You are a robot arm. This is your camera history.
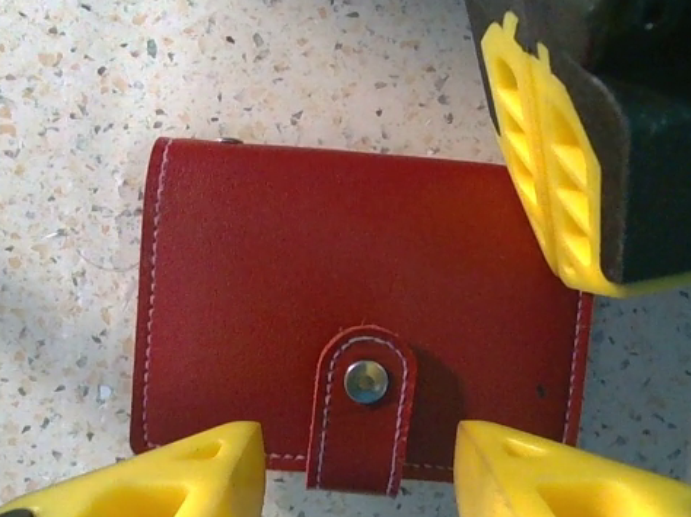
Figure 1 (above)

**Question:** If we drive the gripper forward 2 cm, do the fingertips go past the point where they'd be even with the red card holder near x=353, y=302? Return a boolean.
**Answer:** false

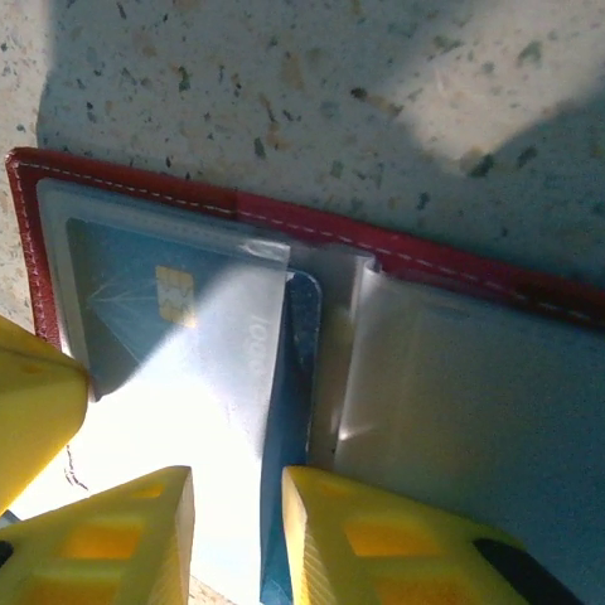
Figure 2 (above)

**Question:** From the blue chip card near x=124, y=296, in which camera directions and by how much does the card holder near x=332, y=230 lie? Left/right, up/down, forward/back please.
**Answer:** right by 3.6 cm, up by 0.9 cm, back by 2.7 cm

